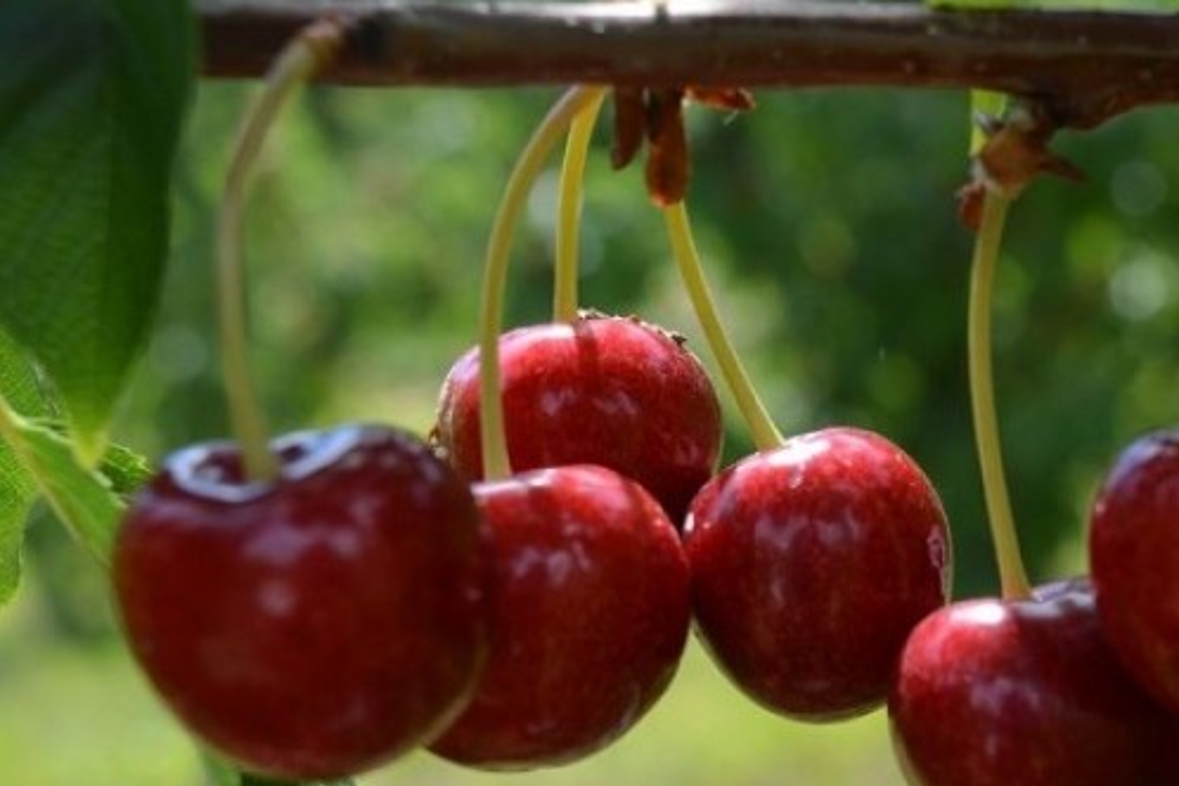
Question: how wide would u say the cherry at <308, 597> is
I need it in mm.
Answer: 25 millimetres

Question: Distance of the cherry at <308, 597> from the lens (mm)?
Answer: 258 millimetres

Question: Roughly how far is the cherry stem at <230, 240> from the cherry at <308, 597> in the actual scene (mm)?
Answer: 25 millimetres

